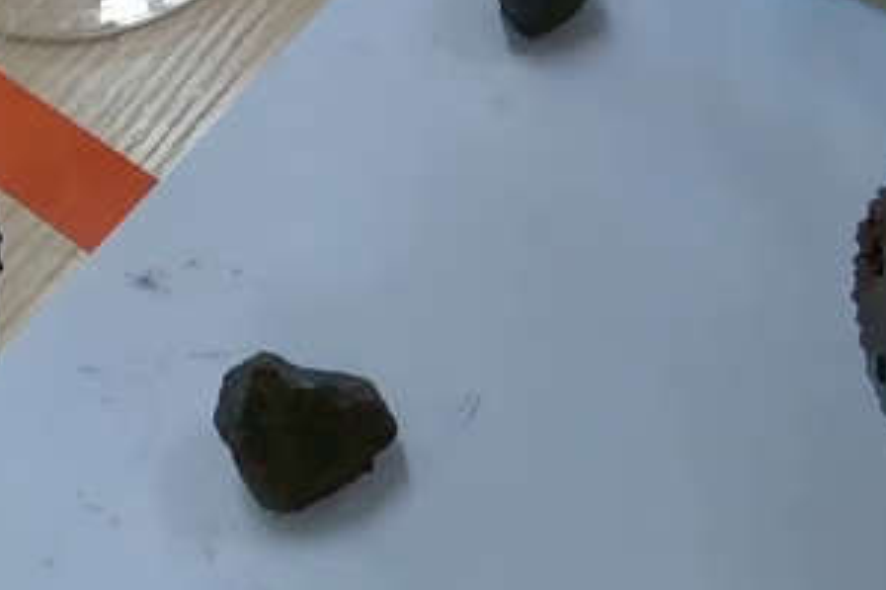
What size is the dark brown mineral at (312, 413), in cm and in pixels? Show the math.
True size: about 2.4 cm
Opposite edges: (234, 457), (369, 382)
Apparent size = sqrt((369 - 234)^2 + (457 - 382)^2) = 154 px
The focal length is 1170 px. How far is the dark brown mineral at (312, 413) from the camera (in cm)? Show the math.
Distance from the camera = focal length * true size / apparent size = 1170 * 2.4 / 154 = 18.2 cm
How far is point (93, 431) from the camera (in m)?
0.202
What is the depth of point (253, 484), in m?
0.185
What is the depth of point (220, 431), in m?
0.185
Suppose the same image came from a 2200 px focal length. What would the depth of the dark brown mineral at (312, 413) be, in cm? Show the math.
Distance from the camera = focal length * true size / apparent size = 2200 * 2.4 / 154 = 34.3 cm
